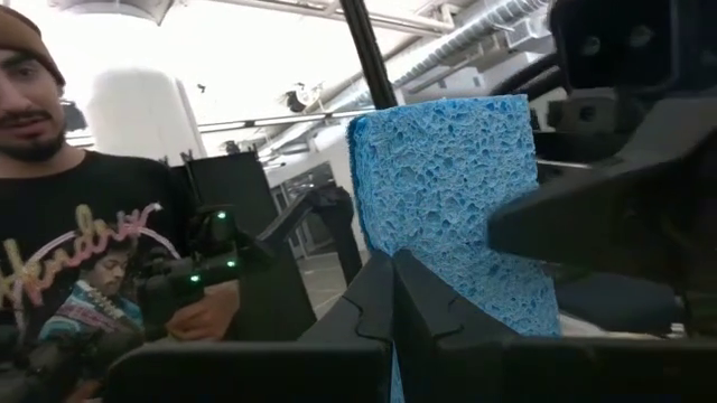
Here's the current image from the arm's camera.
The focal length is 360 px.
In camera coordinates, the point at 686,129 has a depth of 109 mm.
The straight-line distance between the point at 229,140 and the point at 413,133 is 4595 mm.
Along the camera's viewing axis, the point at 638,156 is 112 mm out.
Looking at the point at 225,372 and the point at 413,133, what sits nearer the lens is the point at 225,372.
